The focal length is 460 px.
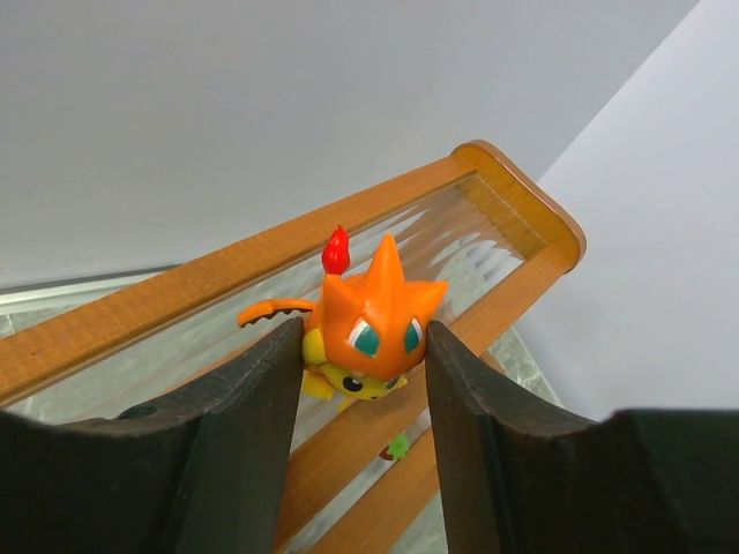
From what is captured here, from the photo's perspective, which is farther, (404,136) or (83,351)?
(404,136)

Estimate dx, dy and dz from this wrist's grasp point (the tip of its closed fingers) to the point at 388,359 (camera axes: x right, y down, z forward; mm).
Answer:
(8, 5, -22)

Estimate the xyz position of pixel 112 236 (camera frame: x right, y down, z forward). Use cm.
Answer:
(-23.6, -3.5, 40.0)

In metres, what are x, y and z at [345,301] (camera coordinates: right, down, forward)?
(-0.009, 0.007, 0.126)

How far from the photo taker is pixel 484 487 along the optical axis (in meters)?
0.064

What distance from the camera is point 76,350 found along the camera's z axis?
0.145 m

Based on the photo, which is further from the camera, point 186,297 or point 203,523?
point 186,297

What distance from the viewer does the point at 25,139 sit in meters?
0.288

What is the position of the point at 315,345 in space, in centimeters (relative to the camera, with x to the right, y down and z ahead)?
(-1.8, 2.1, 13.3)

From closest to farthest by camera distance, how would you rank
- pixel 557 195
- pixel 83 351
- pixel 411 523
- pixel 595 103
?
pixel 83 351 < pixel 411 523 < pixel 595 103 < pixel 557 195

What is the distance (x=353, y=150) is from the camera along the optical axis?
16.97 inches

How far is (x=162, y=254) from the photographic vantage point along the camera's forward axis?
0.452 m

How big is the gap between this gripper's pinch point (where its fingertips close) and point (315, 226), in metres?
0.084

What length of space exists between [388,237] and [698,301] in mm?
495

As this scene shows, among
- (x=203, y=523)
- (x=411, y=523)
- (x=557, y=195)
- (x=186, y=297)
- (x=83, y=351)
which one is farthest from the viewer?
(x=557, y=195)

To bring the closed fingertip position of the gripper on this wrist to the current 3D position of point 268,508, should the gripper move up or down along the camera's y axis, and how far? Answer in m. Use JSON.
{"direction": "down", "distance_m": 0.036}

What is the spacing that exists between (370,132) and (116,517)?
0.398 meters

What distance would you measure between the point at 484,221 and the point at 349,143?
17.5 centimetres

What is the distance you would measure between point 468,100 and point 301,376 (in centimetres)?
36.6

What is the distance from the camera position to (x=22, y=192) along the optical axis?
12.63 inches

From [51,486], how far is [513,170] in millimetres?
285

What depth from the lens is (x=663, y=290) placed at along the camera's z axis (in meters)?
0.516

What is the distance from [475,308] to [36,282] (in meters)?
0.425

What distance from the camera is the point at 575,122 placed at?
1.787 feet

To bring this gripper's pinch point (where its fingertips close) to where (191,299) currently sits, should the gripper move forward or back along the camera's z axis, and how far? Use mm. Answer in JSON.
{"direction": "forward", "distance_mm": 21}

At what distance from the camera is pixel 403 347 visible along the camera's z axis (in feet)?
0.423

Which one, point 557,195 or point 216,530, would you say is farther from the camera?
point 557,195
